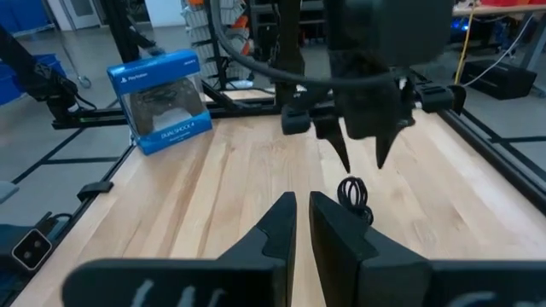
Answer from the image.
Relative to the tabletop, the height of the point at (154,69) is 17 centimeters.
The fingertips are 24 centimeters off the tabletop.
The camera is 32 centimeters above the tabletop.
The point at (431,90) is 20 centimeters above the tabletop.
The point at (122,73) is 18 centimeters above the tabletop.
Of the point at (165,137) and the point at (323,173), the point at (165,137) is higher.
